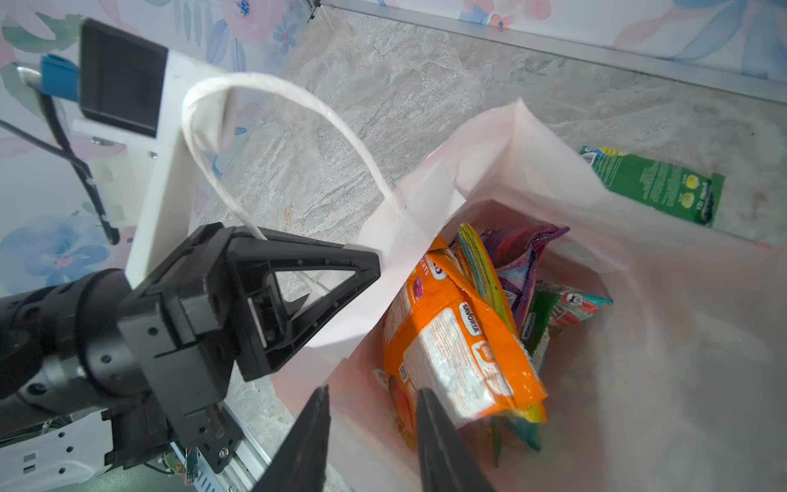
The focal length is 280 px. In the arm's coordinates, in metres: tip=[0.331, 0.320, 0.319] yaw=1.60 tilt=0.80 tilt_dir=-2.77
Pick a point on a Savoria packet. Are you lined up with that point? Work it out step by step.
Savoria packet: pixel (452, 354)
Spot straight below the gripper: (420, 365)
Error right in the image ≈ 0.023 m
Error up in the image ≈ 0.007 m
Image right, in the arm's axes = (cos(yaw), sin(yaw)) = (cos(1.60), sin(1.60)) = (-0.029, 1.000)
Image up, in the arm's axes = (-sin(yaw), cos(yaw)) = (-1.000, -0.029)
Move = error right · image right + error up · image up = 0.023 · (-0.029, 1.000) + 0.007 · (-1.000, -0.029) = (-0.008, 0.023) m
Goal = tip + move = (0.331, 0.320) + (-0.008, 0.023) = (0.323, 0.343) m
Distance to move = √((-0.008)² + 0.023²) = 0.024 m
Lined up (within 0.02 m)? 0.024 ≥ 0.02, so no
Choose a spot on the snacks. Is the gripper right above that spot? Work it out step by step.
Snacks: pixel (526, 250)
Spot straight below the gripper: (420, 365)
Error right in the image ≈ 0.080 m
Error up in the image ≈ 0.074 m
Image right, in the arm's axes = (cos(yaw), sin(yaw)) = (cos(1.60), sin(1.60)) = (-0.029, 1.000)
Image up, in the arm's axes = (-sin(yaw), cos(yaw)) = (-1.000, -0.029)
Move = error right · image right + error up · image up = 0.080 · (-0.029, 1.000) + 0.074 · (-1.000, -0.029) = (-0.076, 0.078) m
Goal = tip + move = (0.331, 0.320) + (-0.076, 0.078) = (0.255, 0.398) m
Distance to move = √((-0.076)² + 0.078²) = 0.109 m
Lined up (within 0.02 m)? 0.109 ≥ 0.02, so no
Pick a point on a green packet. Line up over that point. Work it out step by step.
Green packet: pixel (656, 187)
Spot straight below the gripper: (420, 365)
Error right in the image ≈ 0.247 m
Error up in the image ≈ 0.161 m
Image right, in the arm's axes = (cos(yaw), sin(yaw)) = (cos(1.60), sin(1.60)) = (-0.029, 1.000)
Image up, in the arm's axes = (-sin(yaw), cos(yaw)) = (-1.000, -0.029)
Move = error right · image right + error up · image up = 0.247 · (-0.029, 1.000) + 0.161 · (-1.000, -0.029) = (-0.168, 0.242) m
Goal = tip + move = (0.331, 0.320) + (-0.168, 0.242) = (0.163, 0.562) m
Distance to move = √((-0.168)² + 0.242²) = 0.295 m
Lined up before moving (within 0.02 m)? 0.295 ≥ 0.02, so no
